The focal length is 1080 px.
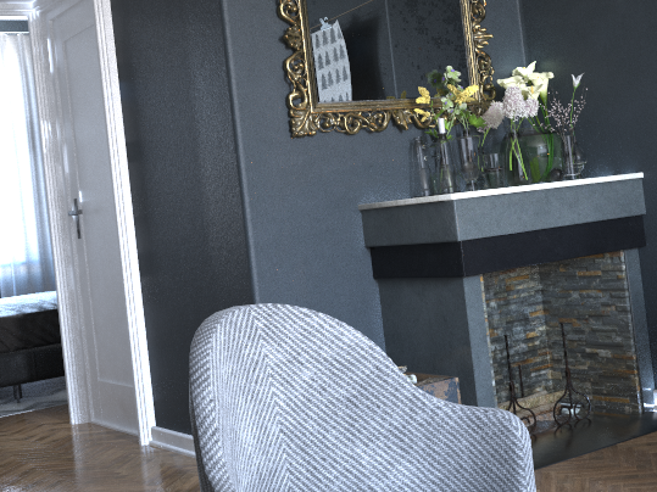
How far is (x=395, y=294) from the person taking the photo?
14.0 feet

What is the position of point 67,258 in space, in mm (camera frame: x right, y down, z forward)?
(-1368, 62, 5802)

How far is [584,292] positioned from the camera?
4.54 metres

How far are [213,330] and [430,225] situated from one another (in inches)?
88.3

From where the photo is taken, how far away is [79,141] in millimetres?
5591

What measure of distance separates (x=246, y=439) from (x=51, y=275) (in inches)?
313

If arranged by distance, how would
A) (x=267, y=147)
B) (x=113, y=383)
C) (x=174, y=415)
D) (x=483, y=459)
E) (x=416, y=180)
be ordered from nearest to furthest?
1. (x=483, y=459)
2. (x=267, y=147)
3. (x=416, y=180)
4. (x=174, y=415)
5. (x=113, y=383)

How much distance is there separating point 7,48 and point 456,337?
654 cm

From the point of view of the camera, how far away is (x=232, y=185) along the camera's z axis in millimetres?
4134

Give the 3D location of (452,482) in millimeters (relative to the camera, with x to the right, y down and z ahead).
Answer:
(223, 421, 1949)

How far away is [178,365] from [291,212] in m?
1.00

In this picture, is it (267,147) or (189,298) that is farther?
(189,298)

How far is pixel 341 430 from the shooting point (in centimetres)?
194

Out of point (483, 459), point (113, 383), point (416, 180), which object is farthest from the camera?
point (113, 383)

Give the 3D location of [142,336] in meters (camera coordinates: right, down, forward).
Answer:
(-0.84, 0.41, 5.01)

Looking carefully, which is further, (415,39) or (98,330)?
(98,330)

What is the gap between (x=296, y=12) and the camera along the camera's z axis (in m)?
4.21

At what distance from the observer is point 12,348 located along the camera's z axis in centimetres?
659

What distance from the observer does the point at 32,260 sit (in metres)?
9.35

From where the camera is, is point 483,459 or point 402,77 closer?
point 483,459

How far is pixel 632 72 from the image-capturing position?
4.31 meters

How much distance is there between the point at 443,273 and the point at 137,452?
1755 millimetres

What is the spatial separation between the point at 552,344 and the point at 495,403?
2.89ft
